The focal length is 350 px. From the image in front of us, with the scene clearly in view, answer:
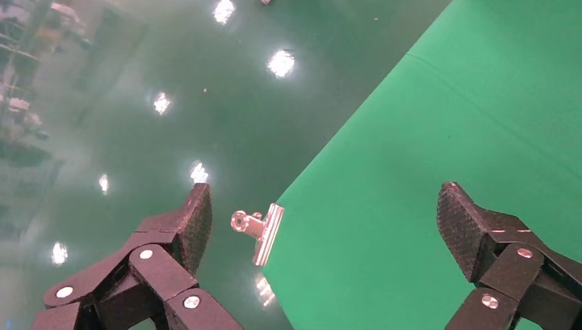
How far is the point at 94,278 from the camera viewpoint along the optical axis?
0.098m

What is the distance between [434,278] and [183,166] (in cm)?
44.4

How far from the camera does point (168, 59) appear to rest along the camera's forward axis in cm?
72.4

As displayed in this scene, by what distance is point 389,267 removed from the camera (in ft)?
1.118

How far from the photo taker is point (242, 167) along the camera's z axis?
0.511 m

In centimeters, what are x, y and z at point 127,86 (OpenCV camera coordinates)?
(-37.3, -17.9, 81.6)

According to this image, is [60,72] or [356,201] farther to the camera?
[60,72]

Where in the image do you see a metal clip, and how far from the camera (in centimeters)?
(259, 233), 43.8 centimeters

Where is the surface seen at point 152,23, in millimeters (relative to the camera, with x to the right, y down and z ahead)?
(-310, -315, 804)

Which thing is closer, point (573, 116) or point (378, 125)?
point (573, 116)

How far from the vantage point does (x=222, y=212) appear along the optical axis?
0.518 m

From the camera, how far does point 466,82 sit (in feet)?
1.085

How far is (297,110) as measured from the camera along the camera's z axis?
46.5 centimetres

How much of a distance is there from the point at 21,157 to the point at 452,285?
1118 mm

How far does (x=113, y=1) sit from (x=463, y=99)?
100.2 cm

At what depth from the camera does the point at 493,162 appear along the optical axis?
0.301 metres

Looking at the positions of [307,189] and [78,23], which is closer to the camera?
[307,189]

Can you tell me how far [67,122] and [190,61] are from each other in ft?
1.846
